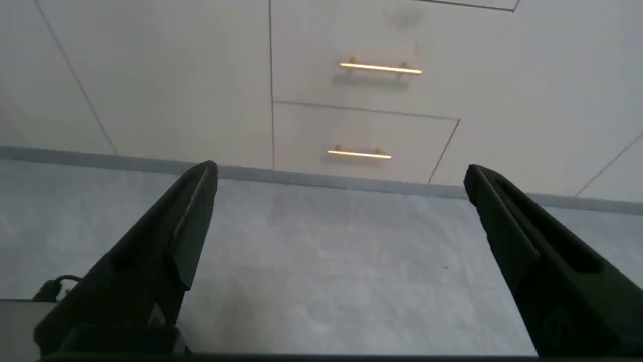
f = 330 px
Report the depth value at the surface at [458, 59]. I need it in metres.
0.57 metres.
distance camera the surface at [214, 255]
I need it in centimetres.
77 centimetres.
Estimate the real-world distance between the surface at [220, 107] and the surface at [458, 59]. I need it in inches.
18 inches.
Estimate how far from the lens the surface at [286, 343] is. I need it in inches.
25 inches.
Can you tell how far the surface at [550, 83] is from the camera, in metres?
0.60 metres.
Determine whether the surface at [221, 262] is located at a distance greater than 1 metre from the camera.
No.
